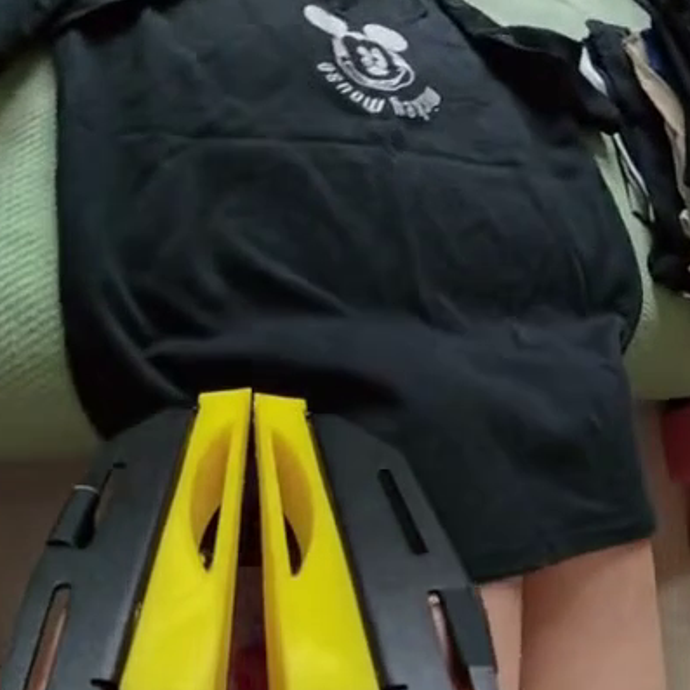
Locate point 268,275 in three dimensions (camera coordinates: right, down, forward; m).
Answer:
(-0.055, -0.052, 0.359)

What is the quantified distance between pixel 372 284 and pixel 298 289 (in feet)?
0.206

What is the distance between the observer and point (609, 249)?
0.518 metres

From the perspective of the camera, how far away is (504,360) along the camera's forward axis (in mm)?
412

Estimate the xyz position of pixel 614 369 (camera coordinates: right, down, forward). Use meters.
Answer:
(0.255, 0.015, 0.433)

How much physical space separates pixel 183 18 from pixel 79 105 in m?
0.153

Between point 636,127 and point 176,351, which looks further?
point 636,127

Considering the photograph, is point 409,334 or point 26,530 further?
point 26,530

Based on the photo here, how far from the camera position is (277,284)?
360 millimetres

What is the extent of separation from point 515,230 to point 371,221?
156mm

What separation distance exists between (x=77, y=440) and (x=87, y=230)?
156 mm

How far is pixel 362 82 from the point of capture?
0.467 m

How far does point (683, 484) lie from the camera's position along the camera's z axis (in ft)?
4.031

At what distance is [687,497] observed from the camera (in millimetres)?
1224

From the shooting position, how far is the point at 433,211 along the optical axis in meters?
0.437

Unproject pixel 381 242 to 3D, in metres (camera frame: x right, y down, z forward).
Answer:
(0.031, -0.084, 0.405)

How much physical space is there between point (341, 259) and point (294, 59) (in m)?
0.222

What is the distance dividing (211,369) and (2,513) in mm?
575

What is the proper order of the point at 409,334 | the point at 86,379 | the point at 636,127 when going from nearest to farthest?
1. the point at 86,379
2. the point at 409,334
3. the point at 636,127

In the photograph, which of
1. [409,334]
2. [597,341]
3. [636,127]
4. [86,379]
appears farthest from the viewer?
[636,127]

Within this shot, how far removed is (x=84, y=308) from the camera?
0.295 meters

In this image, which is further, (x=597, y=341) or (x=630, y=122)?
(x=630, y=122)

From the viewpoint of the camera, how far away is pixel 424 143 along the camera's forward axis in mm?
466
